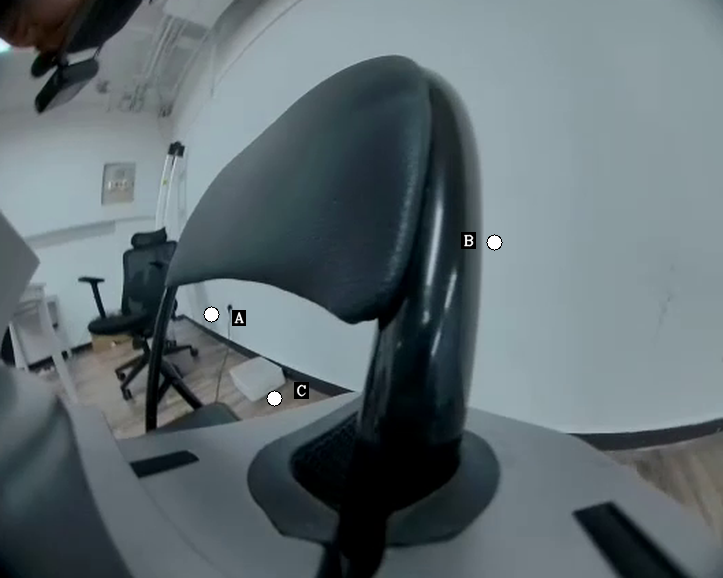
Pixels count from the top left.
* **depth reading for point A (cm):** 157.5
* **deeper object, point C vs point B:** point C
